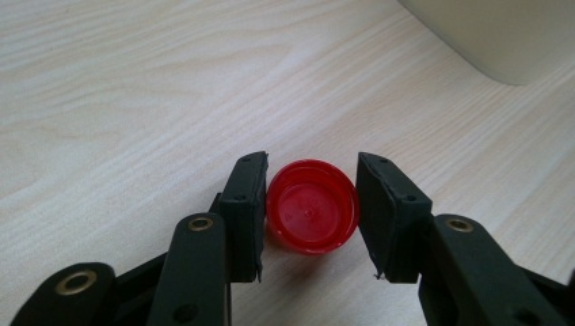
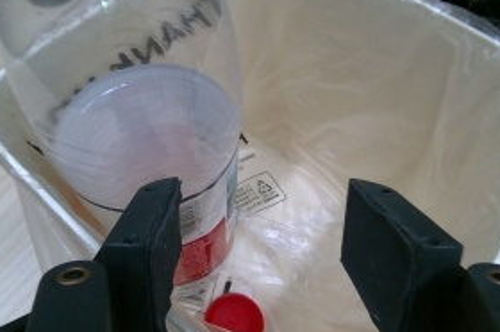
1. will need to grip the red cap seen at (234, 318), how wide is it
about 2 cm
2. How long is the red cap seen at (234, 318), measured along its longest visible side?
about 3 cm
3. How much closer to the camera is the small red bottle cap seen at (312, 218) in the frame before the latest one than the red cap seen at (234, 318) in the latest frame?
12 cm
